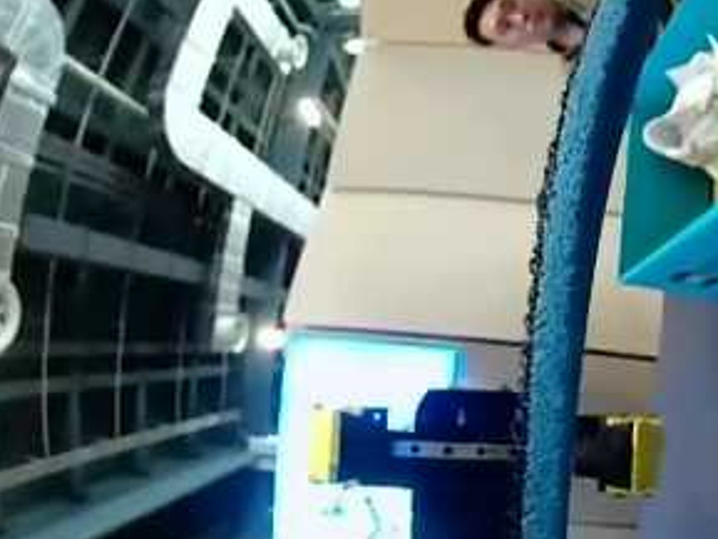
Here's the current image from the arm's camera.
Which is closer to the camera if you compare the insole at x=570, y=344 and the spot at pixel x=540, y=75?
the insole at x=570, y=344

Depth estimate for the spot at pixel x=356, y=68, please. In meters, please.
approx. 2.48 metres

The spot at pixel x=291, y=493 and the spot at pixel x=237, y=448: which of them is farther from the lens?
the spot at pixel x=237, y=448

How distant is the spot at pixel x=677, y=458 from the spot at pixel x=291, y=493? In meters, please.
approx. 1.51 metres

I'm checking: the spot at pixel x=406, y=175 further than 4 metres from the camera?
no

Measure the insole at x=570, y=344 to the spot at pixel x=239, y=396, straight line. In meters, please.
approx. 6.81 metres

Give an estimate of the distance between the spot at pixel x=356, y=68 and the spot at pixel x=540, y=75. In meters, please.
approx. 0.87 metres

